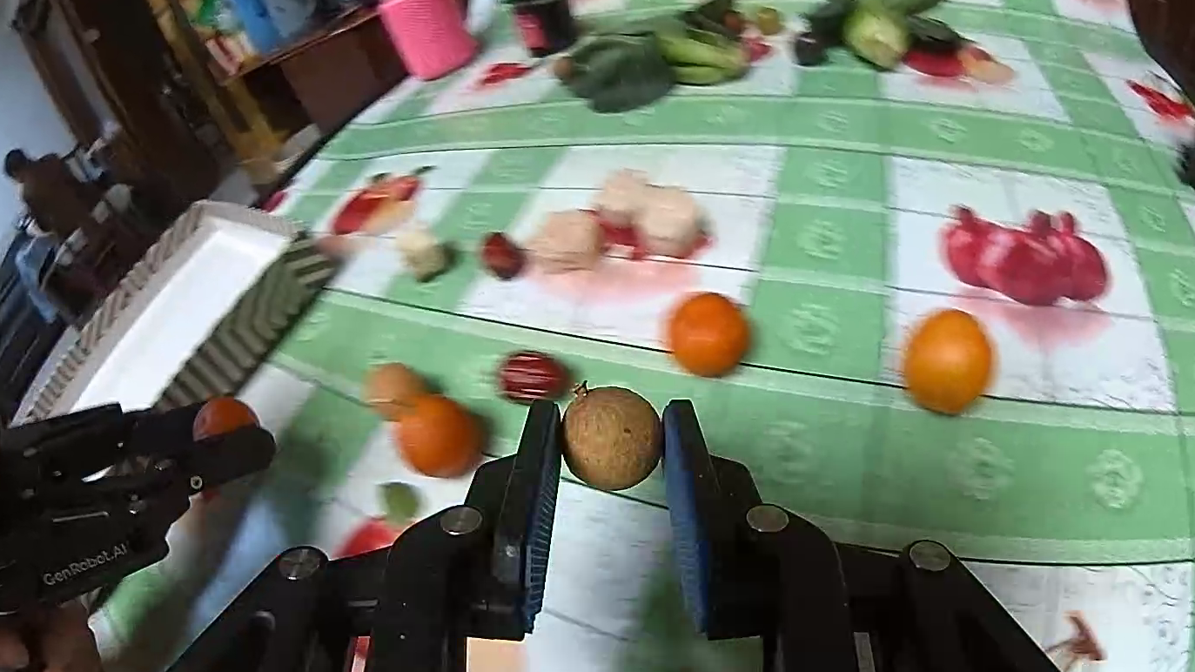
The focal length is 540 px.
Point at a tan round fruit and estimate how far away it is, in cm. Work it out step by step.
Position in the image: (613, 434)
Edge pixels: (612, 386), (612, 490)
Apparent size = 490 - 386 = 104 px
True size ~ 2.3 cm
Distance from the camera = focal length * true size / apparent size = 540 * 2.3 / 104 = 11.9 cm
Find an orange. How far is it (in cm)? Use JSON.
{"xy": [946, 368], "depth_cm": 14.0}
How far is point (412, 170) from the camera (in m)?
0.39
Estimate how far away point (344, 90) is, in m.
1.48
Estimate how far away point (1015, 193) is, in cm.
20.7
